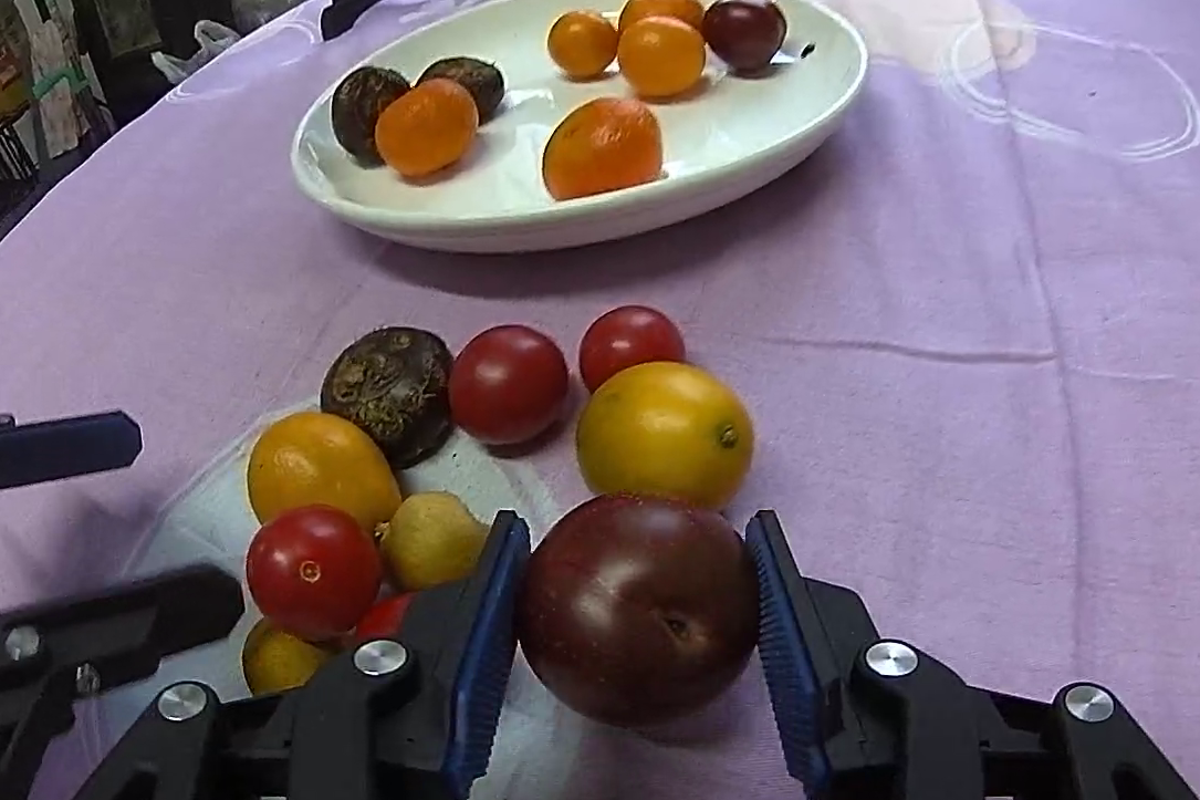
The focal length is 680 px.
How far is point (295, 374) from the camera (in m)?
0.21
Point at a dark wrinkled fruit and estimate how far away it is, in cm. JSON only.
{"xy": [389, 393], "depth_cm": 17.6}
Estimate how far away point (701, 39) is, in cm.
27.8
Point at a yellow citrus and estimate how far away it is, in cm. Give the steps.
Location: (666, 434)
Edges: (577, 418), (754, 444)
Apparent size = sqrt((754 - 577)**2 + (444 - 418)**2) = 179 px
Actual size ~ 4.0 cm
Depth = focal length * actual size / apparent size = 680 * 4.0 / 179 = 15.2 cm
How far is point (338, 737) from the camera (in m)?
0.06
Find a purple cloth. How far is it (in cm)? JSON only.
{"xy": [1078, 378], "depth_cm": 16.7}
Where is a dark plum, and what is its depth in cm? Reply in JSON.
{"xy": [638, 609], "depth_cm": 9.6}
